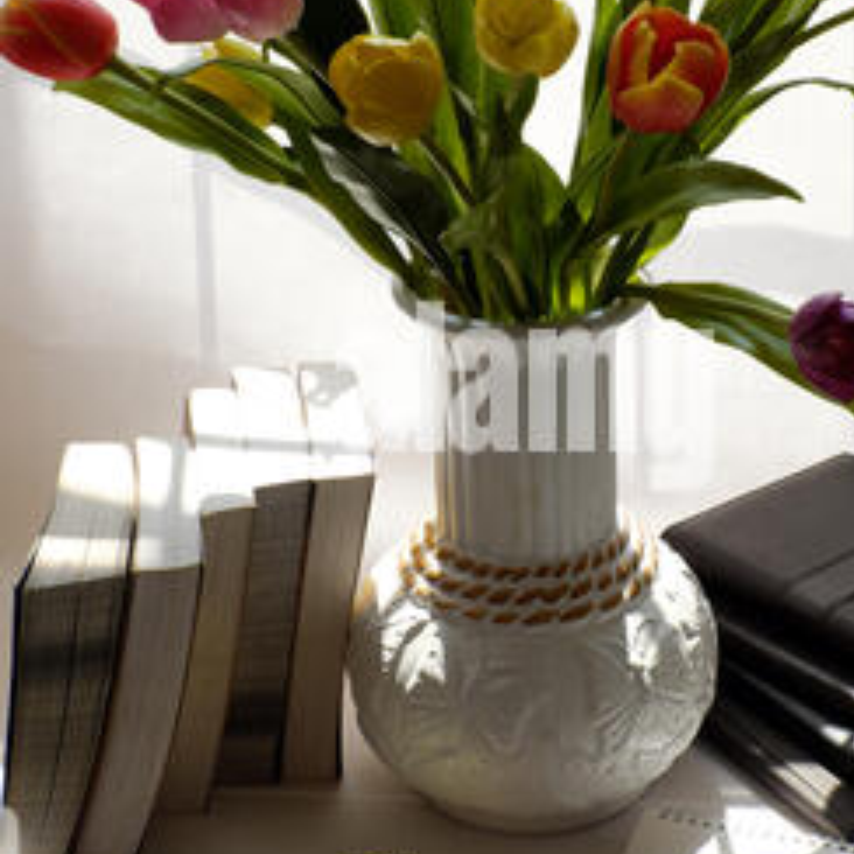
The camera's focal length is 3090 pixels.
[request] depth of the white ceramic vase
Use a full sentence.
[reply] Seen from the camera, the white ceramic vase lies at a depth of 1.59 m.
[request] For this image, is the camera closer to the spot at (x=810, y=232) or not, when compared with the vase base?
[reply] No.
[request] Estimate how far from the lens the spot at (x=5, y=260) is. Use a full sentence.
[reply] The scene depth at the spot at (x=5, y=260) is 2.05 m.
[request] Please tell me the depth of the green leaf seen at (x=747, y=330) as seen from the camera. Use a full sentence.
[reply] From where the picture was taken, the green leaf seen at (x=747, y=330) is about 1.56 m away.
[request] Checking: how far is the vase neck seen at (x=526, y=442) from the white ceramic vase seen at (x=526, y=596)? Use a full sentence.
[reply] The straight-line distance between the vase neck seen at (x=526, y=442) and the white ceramic vase seen at (x=526, y=596) is 0.08 m.
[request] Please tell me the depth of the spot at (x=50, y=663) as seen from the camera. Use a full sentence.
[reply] In this image, the depth of the spot at (x=50, y=663) is roughly 1.53 m.
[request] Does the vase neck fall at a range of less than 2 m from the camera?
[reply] Yes.
